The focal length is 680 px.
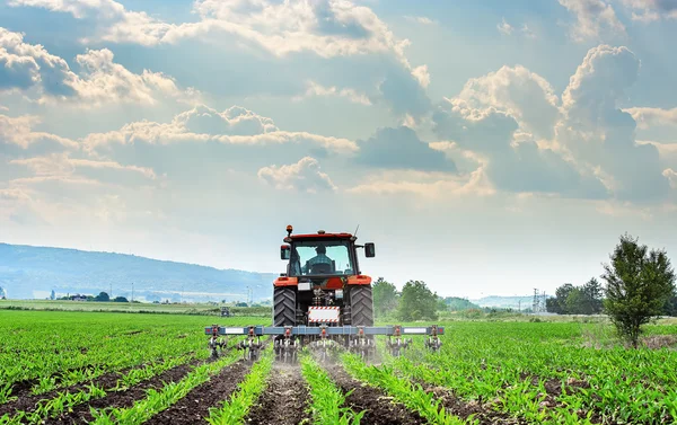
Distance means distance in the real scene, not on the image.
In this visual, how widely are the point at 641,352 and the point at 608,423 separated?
1199 centimetres

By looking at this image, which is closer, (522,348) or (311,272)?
(311,272)

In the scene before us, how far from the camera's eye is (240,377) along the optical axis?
54.0 feet

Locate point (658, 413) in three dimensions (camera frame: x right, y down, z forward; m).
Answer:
(4.14, 2.60, 8.74)

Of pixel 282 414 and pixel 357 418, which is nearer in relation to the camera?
pixel 357 418

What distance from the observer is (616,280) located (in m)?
33.6

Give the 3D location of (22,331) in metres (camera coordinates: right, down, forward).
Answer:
(-20.01, 7.56, 42.72)

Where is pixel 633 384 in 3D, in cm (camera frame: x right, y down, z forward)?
(519, 304, 1190)

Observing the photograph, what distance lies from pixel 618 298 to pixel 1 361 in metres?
27.2

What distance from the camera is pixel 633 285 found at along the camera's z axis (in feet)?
107

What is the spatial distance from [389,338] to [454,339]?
49.8 feet

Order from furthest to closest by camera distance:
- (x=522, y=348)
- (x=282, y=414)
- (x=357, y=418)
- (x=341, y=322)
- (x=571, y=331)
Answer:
(x=571, y=331)
(x=522, y=348)
(x=341, y=322)
(x=282, y=414)
(x=357, y=418)

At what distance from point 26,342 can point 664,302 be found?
1202 inches

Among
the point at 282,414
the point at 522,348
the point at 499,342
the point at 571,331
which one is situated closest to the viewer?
the point at 282,414

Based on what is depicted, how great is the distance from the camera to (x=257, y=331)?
731 inches

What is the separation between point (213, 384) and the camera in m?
14.2

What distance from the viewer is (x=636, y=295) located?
105ft

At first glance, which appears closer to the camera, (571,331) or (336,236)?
(336,236)

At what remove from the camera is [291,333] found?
18.0 m

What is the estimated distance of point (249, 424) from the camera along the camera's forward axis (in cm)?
1040

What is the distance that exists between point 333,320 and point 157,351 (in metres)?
8.49

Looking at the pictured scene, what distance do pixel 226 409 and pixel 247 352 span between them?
13993 millimetres

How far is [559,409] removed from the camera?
8.57m
